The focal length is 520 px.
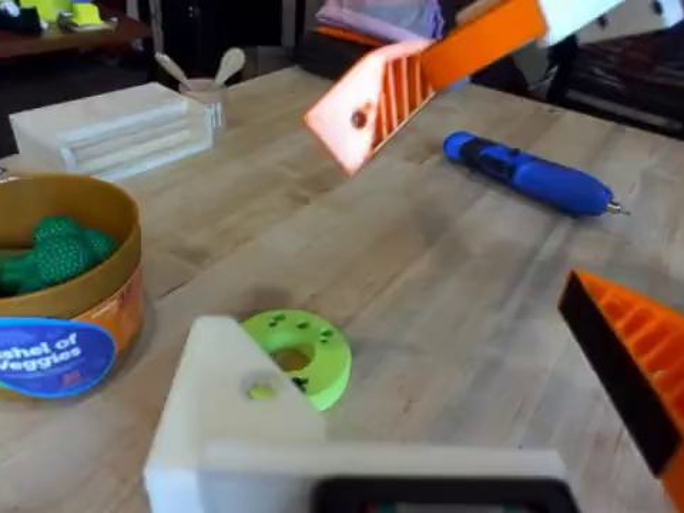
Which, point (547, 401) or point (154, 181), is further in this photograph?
point (154, 181)

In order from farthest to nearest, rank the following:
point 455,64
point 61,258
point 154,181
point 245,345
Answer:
point 154,181, point 61,258, point 455,64, point 245,345

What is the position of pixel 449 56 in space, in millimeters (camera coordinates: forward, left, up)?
(245, -50, 93)

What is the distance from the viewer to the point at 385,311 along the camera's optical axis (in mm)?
432

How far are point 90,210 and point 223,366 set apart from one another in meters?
0.31

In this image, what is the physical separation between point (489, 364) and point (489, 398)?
0.111 ft

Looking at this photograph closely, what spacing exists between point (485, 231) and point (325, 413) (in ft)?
0.97

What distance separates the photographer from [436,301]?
0.45 m

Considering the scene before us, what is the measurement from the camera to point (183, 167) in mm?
603

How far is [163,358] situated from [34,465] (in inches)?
3.98

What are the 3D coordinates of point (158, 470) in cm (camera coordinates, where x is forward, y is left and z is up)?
(8.9, 3.2, -3.7)

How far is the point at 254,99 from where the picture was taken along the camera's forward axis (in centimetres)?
80.7

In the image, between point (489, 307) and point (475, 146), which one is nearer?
point (489, 307)

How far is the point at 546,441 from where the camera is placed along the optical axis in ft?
1.13

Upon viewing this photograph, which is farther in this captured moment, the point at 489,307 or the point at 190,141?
the point at 190,141

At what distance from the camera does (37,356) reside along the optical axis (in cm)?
29.0

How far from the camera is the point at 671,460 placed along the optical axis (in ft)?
0.38

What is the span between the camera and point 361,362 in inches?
15.06

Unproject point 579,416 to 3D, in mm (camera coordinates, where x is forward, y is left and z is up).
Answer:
(364, -164, -111)

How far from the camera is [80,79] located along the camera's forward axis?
110.58 inches

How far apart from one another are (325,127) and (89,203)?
0.21 meters

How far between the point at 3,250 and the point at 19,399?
0.11 meters

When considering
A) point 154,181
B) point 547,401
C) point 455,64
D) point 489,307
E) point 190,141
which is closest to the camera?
point 455,64
